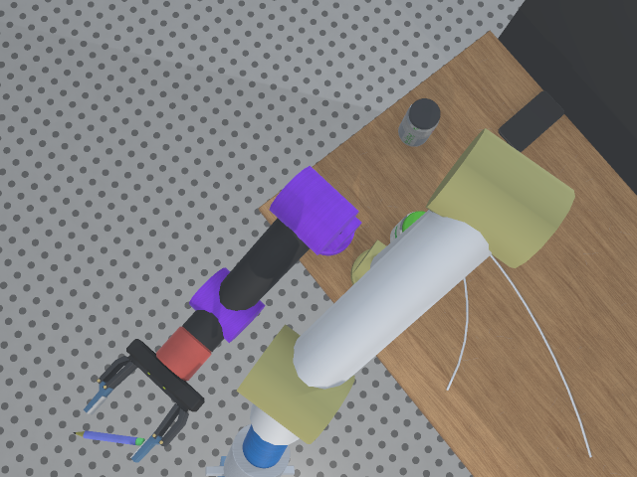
A straight line from the spot at column 184, row 230 to the pen at column 110, row 437 would be 128.5cm long.
Of the jar at column 419, row 122 and the pen at column 110, row 437, the more remote from the camera is the jar.
The straight-line distance between the spot at column 273, row 247 and the phone at column 530, row 121 is 75.2cm.
In camera coordinates, the phone at column 530, row 121 has a depth of 126.2cm.
